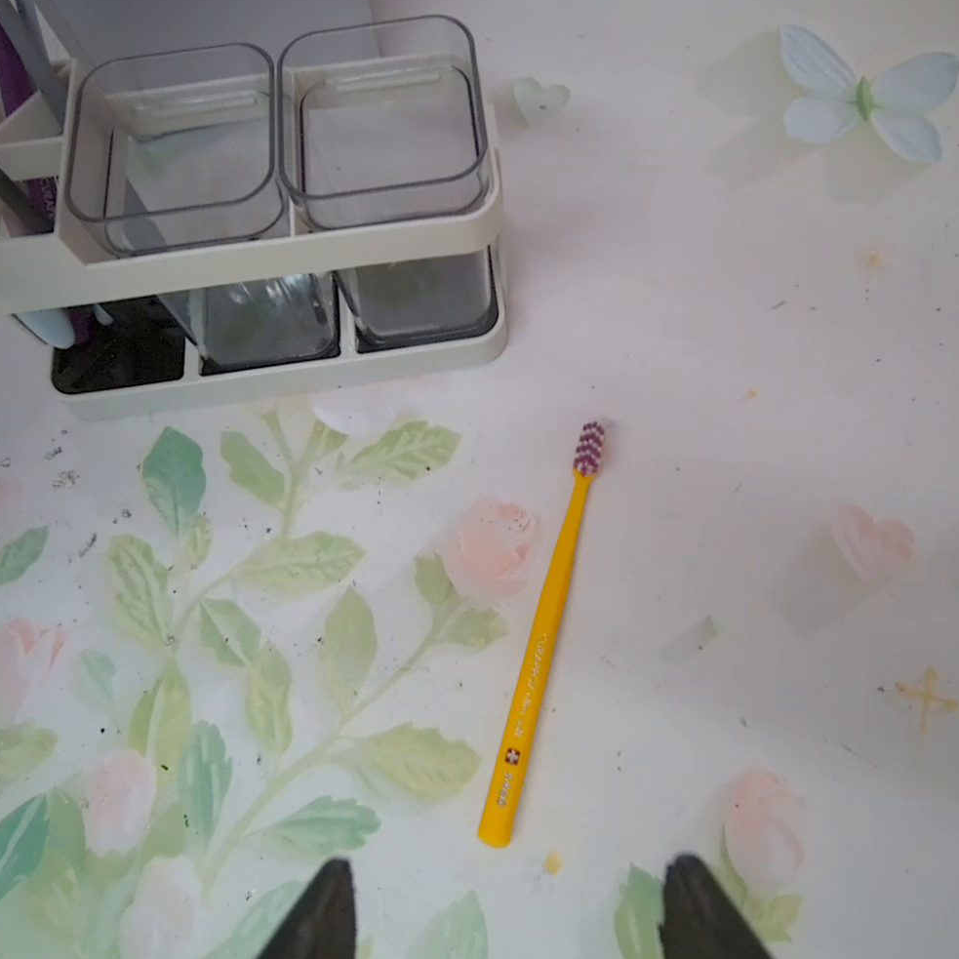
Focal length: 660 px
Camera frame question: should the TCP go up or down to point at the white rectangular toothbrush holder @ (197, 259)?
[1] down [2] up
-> [2]
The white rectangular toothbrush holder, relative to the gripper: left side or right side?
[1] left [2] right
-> [1]
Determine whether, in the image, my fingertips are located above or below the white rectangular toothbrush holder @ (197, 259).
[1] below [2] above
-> [1]
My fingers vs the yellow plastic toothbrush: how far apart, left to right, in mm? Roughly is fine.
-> 10 millimetres right
